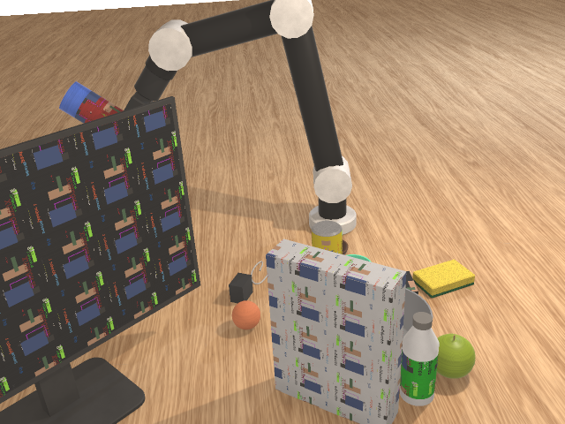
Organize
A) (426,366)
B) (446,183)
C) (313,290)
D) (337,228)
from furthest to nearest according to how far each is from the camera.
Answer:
(446,183) → (337,228) → (426,366) → (313,290)

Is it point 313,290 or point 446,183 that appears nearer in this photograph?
point 313,290

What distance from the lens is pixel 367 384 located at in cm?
89.1

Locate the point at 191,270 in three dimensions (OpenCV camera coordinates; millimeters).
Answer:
(-172, 111, 1104)

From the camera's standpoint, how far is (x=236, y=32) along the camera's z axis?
4.143ft

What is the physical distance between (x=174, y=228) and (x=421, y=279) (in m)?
0.54

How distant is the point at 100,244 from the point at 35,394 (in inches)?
12.28

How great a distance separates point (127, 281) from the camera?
3.276 ft

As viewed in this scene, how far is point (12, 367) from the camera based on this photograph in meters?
0.88

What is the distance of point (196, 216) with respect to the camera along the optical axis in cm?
159.6

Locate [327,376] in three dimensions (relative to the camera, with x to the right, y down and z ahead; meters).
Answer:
(0.072, 0.261, 0.930)

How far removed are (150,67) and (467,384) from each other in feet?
3.02

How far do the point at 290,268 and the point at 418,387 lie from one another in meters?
0.30

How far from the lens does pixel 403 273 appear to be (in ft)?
2.70

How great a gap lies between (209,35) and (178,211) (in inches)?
17.51

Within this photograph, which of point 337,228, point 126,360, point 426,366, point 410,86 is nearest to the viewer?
point 426,366

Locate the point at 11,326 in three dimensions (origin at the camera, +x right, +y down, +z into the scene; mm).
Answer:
(-398, 168, 863)

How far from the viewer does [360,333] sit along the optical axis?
2.800ft

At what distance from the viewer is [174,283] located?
3.547ft

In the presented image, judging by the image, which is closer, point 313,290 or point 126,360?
point 313,290

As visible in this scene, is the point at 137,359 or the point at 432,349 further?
the point at 137,359

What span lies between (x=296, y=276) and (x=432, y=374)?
0.934 ft

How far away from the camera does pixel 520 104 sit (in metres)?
2.29
